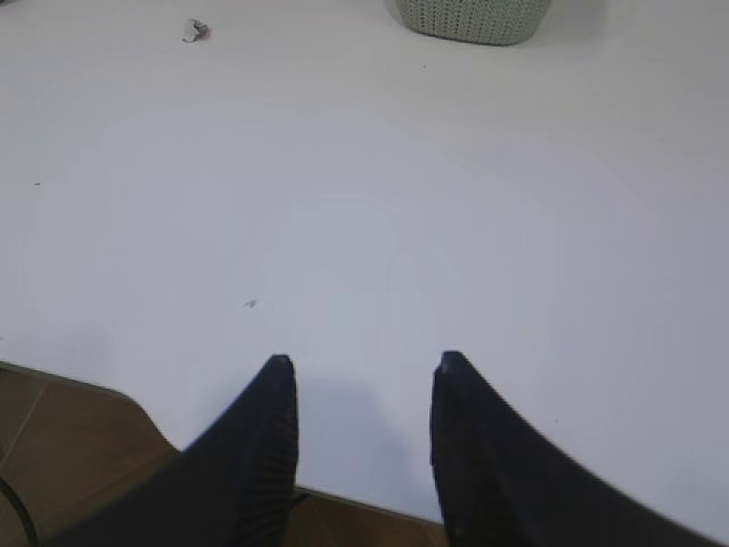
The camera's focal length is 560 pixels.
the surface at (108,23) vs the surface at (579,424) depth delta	7.6 in.
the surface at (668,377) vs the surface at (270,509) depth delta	9.3 in.
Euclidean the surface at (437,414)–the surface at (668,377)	10.8 in.
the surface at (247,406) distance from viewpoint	3.7 in.
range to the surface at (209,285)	14.3 in.
